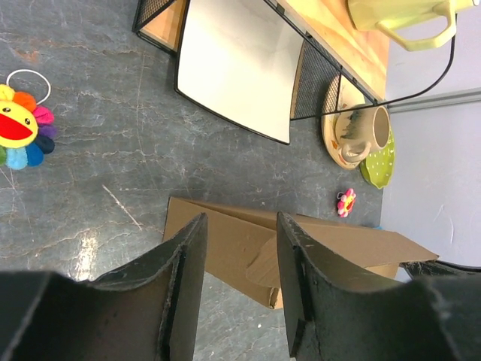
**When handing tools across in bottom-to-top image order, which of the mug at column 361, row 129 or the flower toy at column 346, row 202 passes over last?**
the mug

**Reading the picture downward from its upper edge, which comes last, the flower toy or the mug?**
the flower toy

